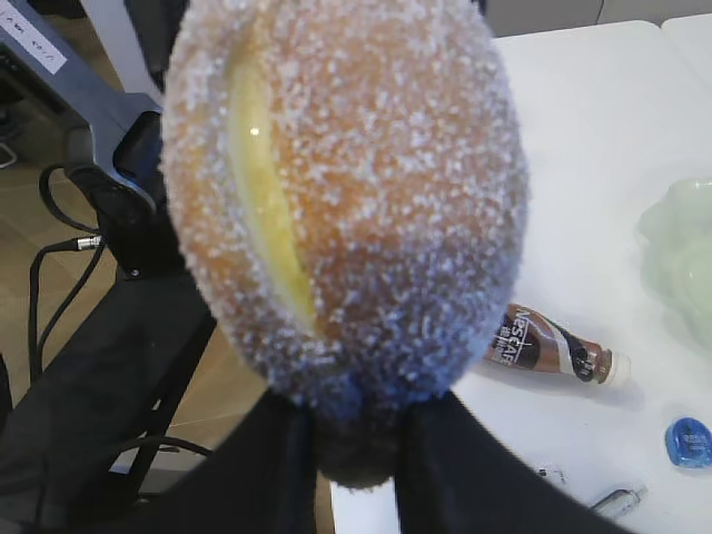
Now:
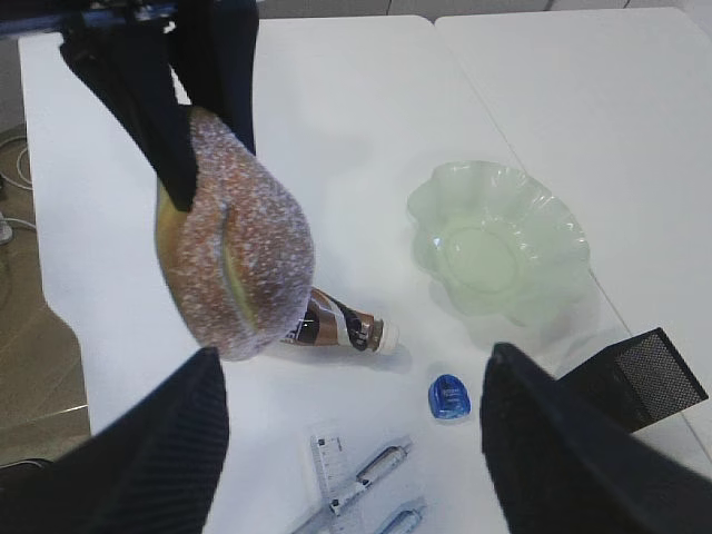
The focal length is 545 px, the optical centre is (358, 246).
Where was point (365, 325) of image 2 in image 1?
[592, 354]
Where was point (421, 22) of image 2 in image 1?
[645, 27]
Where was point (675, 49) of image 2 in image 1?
out of view
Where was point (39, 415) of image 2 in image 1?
hidden
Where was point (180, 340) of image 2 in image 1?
hidden
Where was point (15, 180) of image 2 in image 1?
hidden
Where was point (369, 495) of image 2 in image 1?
out of view
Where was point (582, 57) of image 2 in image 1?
out of view
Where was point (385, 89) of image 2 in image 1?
[606, 101]
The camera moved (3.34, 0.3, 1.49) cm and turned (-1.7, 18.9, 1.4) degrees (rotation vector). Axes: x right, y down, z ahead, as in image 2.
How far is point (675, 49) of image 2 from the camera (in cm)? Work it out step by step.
Same point in image 1: out of view, so can't triangulate
Depth by eye ≈ 103.4 cm
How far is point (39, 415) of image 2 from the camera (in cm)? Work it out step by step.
Same point in image 1: hidden, so can't triangulate
Depth by eye ≈ 121.8 cm
